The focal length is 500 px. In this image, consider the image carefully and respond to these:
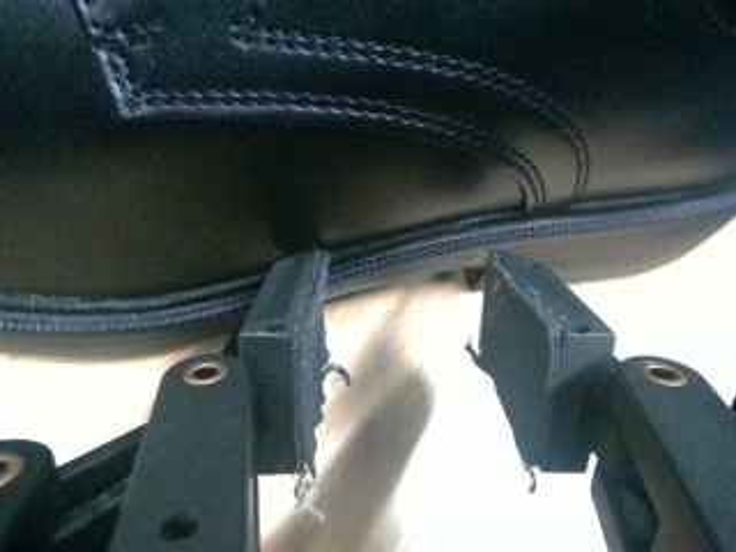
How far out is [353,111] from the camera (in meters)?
0.094

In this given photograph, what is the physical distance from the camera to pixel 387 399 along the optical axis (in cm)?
12.7

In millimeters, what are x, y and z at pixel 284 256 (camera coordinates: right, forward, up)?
(-17, 104, 4)

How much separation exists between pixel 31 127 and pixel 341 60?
0.180ft

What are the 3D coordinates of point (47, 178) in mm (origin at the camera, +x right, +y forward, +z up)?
(-59, 91, 18)

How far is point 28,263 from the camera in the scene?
0.103m

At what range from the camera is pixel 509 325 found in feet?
0.288

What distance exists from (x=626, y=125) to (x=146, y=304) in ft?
0.383

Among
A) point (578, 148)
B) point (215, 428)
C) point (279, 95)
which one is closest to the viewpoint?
point (215, 428)

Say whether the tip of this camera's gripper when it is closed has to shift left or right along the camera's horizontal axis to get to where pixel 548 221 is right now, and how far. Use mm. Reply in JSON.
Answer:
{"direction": "right", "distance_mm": 39}

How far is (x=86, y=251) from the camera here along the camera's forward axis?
0.104 m

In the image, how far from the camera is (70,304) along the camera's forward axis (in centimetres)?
11.1

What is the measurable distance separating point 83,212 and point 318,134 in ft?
0.160

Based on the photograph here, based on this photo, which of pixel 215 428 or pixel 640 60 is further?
pixel 640 60

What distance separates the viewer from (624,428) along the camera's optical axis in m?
0.066

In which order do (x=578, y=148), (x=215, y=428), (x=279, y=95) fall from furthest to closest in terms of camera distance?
(x=578, y=148), (x=279, y=95), (x=215, y=428)

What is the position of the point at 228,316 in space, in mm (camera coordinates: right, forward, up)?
(-29, 105, -9)

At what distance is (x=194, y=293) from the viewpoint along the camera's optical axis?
0.371 feet

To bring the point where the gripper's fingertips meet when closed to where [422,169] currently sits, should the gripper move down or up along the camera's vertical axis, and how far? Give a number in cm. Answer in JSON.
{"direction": "up", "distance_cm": 3.1}

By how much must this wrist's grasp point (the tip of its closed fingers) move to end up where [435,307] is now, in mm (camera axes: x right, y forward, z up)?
(12, 28, -1)

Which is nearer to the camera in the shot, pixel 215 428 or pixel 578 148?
pixel 215 428

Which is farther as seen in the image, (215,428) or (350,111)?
(350,111)

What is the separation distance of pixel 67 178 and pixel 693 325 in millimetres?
174

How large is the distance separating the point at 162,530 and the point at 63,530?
0.062ft

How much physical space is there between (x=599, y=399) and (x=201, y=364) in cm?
5.9

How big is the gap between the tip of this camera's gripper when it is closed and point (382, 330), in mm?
22

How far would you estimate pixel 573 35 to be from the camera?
0.309 feet
